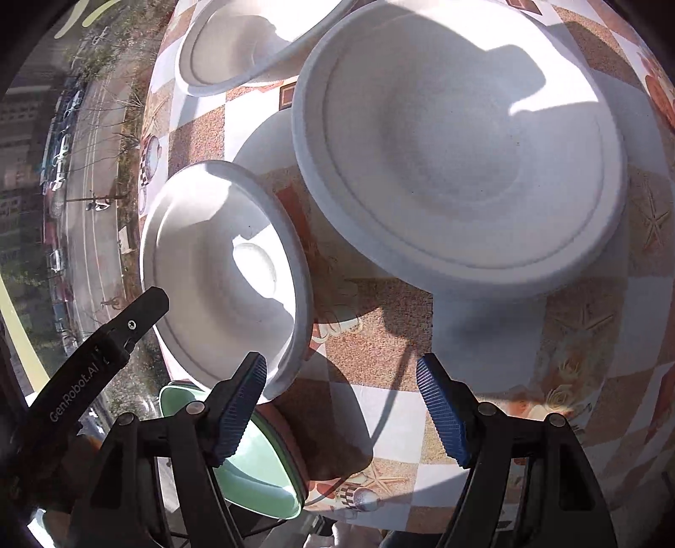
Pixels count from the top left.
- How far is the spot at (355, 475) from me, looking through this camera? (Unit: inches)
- 2.9 inches
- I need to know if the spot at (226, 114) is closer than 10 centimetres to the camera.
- Yes
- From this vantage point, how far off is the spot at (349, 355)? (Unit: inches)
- 2.5 inches
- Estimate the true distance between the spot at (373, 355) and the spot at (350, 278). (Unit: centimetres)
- 1.9 centimetres
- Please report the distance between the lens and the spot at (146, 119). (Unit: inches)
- 3.0 inches
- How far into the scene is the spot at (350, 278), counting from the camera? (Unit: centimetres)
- 5.9 centimetres
